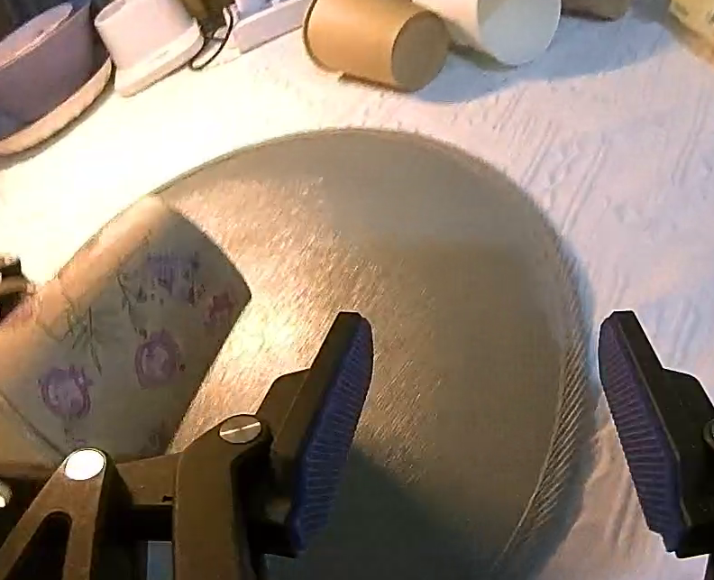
Q1. Is the point at (22, 76) nearer to the point the photo was taken from than the point at (400, 361)? Write 1 for yes and 0 for no.
A1. 0

Q2. Tell me how far into the scene the point at (279, 278) sits, measured from the camera.
A2. about 26.1 centimetres

Q3. how far away is the point at (377, 4) from the camera in this shot
A3. about 31.2 centimetres

Q4. how far apart the point at (577, 268) and the point at (479, 516)
A4. about 10.7 centimetres

Q5. The point at (577, 268) and the point at (386, 246): which is further from the camera?
A5. the point at (386, 246)

Q6. What depth would a depth sensor at the camera report for the point at (479, 516)?
A6. about 16.4 centimetres

Q7. Distance between the point at (22, 76) and the point at (377, 4) please
A7. about 36.6 centimetres

